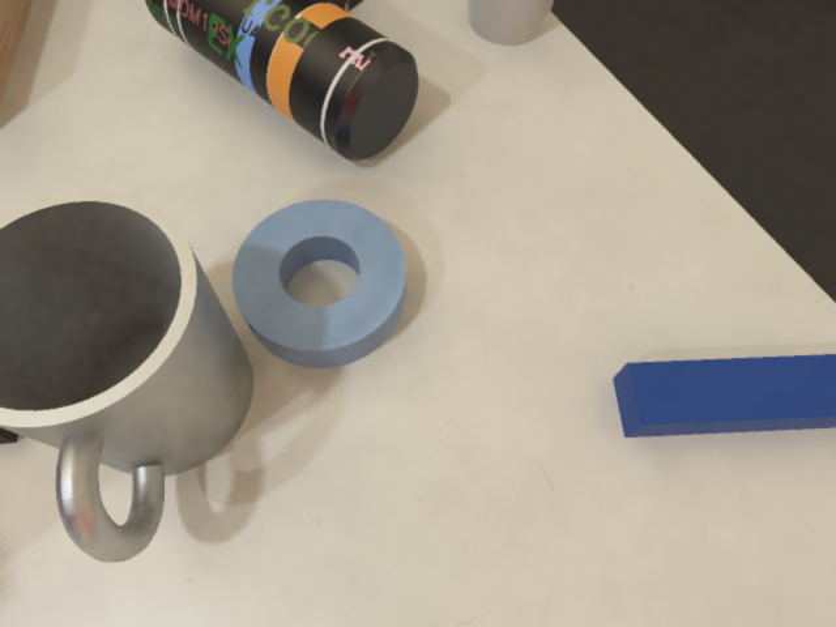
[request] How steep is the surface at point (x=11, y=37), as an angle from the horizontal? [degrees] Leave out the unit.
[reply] 90
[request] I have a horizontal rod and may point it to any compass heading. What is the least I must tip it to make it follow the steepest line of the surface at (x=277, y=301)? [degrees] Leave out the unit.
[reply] 0
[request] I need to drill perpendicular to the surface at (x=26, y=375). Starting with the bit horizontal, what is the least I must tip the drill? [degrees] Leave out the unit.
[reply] 2
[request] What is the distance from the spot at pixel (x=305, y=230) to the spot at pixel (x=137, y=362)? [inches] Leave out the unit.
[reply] 3
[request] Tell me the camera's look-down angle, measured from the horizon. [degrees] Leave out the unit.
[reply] 64
